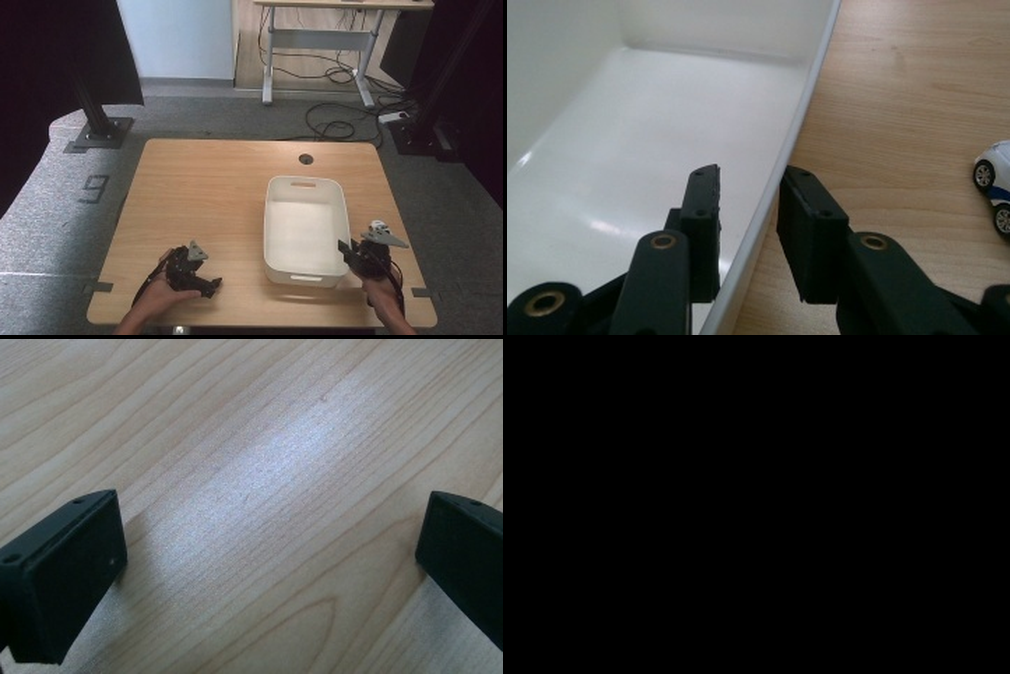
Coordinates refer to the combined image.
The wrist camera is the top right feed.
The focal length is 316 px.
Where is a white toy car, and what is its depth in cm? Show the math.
Location: (1006, 189)
Edge pixels: (1001, 141), (1001, 235)
Size in the image = 235 − 141 = 94 px
True size ≈ 5.0 cm
Distance = focal length × true size / size in the image = 316 × 5.0 / 94 = 16.8 cm
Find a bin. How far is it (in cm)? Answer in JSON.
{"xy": [525, 109], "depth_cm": 22.0}
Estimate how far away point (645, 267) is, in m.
0.06
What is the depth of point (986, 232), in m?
0.16
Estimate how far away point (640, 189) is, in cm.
20.2
